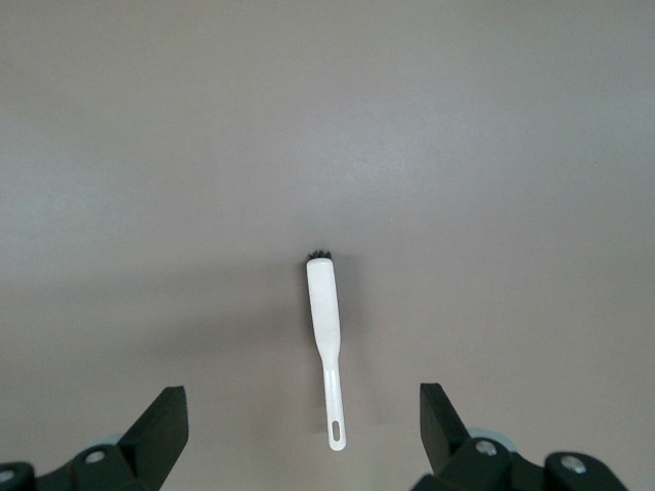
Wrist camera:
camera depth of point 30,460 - 65.3 centimetres
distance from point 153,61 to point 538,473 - 65.7 centimetres
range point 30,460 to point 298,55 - 78.3 centimetres
